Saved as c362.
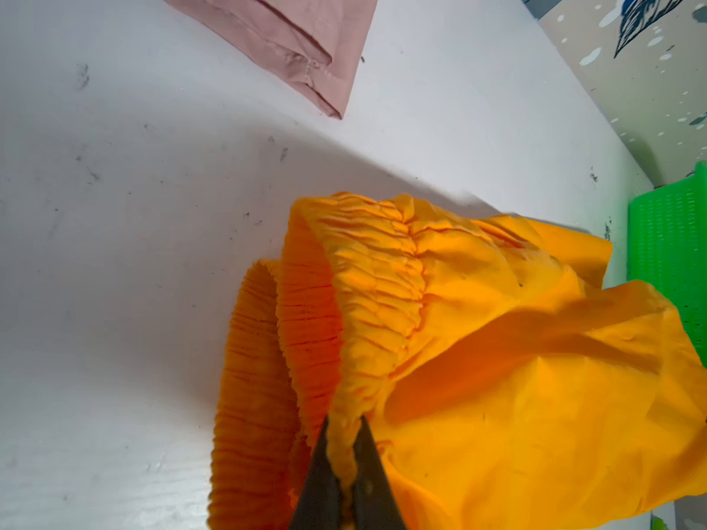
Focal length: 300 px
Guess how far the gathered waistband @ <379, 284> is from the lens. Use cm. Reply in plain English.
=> Maybe 11.6 centimeters.
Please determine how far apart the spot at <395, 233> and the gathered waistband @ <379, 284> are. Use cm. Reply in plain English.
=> Around 4.0 centimeters, point to point.
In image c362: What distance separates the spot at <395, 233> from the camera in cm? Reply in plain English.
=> Depth: 14.8 centimeters.
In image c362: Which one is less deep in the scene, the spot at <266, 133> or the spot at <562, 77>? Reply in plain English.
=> The spot at <266, 133>, by the look of it.
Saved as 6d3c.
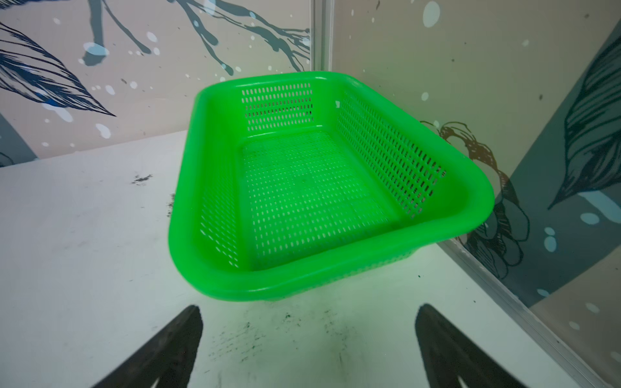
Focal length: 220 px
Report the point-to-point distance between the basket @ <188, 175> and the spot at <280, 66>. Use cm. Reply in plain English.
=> About 38.7 centimeters, straight-line.
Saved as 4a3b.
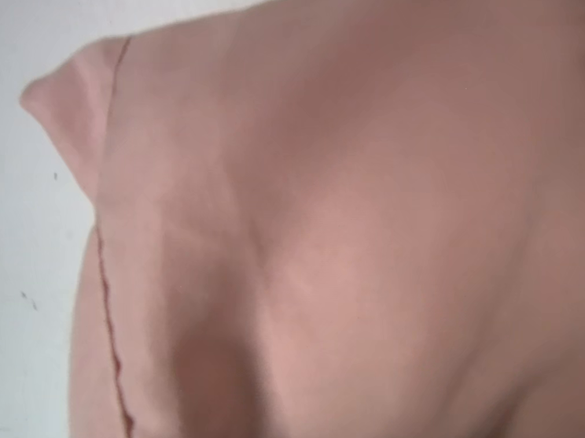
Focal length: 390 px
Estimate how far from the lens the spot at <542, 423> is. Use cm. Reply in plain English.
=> Estimated at 7.3 centimeters.
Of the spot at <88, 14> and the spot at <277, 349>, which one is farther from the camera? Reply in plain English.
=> The spot at <88, 14> is more distant.
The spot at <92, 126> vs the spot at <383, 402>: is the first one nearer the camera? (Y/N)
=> N.
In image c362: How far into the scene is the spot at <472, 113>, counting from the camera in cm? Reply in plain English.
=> Maybe 31.1 centimeters.
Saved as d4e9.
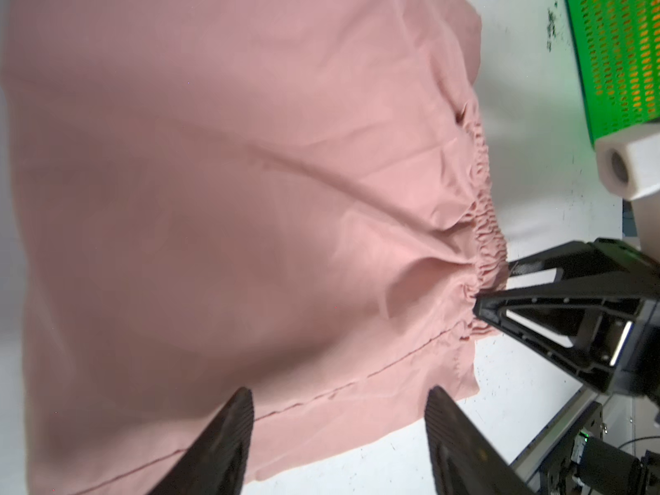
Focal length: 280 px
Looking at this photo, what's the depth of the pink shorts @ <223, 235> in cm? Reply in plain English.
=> 14.8 centimeters from the camera.
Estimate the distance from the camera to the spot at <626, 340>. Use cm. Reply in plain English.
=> Close to 14.5 centimeters.
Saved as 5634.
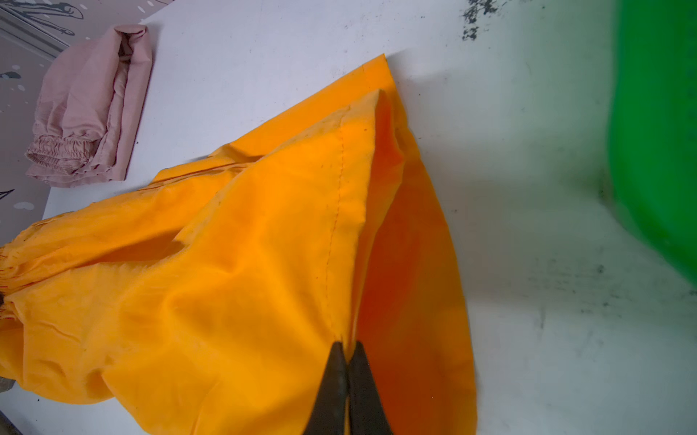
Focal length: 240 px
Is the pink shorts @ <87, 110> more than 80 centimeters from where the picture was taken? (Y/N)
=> N.
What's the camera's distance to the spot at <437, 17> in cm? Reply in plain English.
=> Roughly 21.5 centimeters.
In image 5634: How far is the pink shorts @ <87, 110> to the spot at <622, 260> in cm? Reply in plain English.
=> Roughly 67.5 centimeters in a straight line.
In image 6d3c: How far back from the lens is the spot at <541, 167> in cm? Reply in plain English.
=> It's roughly 20.2 centimeters from the lens.
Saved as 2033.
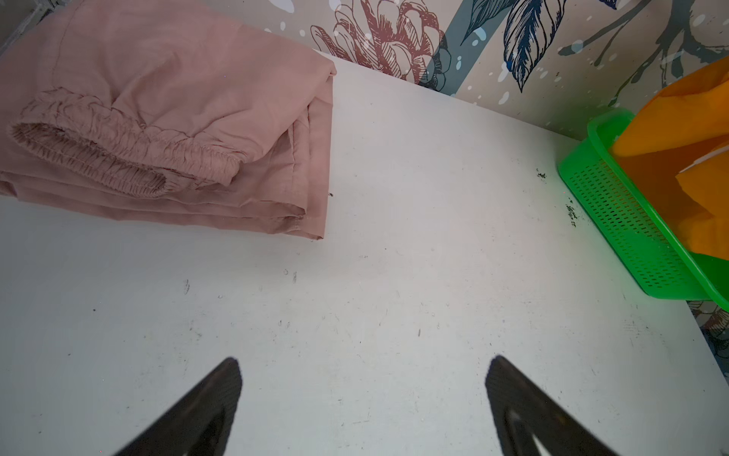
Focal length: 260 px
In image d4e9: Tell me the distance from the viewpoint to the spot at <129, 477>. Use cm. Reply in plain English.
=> The camera is 13.8 centimeters from the spot at <129, 477>.
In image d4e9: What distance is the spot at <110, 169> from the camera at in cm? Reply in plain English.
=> Looks like 12.7 centimeters.
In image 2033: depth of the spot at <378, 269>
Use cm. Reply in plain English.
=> 31.8 centimeters or so.
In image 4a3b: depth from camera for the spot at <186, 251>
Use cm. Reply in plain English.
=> Close to 9.1 centimeters.
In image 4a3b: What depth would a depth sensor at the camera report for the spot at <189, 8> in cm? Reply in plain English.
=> Estimated at 16.4 centimeters.
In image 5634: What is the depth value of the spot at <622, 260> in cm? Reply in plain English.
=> It's roughly 13.8 centimeters from the lens.
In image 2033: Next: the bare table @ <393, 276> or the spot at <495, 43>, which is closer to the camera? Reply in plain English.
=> That's the bare table @ <393, 276>.
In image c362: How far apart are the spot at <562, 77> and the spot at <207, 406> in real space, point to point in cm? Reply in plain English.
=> Roughly 59.8 centimeters in a straight line.
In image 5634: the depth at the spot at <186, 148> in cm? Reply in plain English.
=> Estimated at 34.1 centimeters.
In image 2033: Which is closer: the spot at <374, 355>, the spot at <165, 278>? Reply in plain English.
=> Closer: the spot at <165, 278>
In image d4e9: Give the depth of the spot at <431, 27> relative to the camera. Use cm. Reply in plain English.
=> I'd estimate 16.3 centimeters.
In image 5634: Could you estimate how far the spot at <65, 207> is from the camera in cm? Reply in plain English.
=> About 47.5 centimeters.
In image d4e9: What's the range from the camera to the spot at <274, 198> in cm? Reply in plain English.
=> The camera is 15.2 centimeters from the spot at <274, 198>.
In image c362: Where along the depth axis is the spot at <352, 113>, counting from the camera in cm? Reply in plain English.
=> About 22.0 centimeters.
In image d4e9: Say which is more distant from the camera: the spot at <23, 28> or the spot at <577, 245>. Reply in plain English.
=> The spot at <577, 245> is the farther one.
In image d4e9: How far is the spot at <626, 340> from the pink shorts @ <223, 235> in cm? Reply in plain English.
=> ~22.2 centimeters
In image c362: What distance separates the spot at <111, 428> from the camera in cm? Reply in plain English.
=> Estimated at 12.8 centimeters.
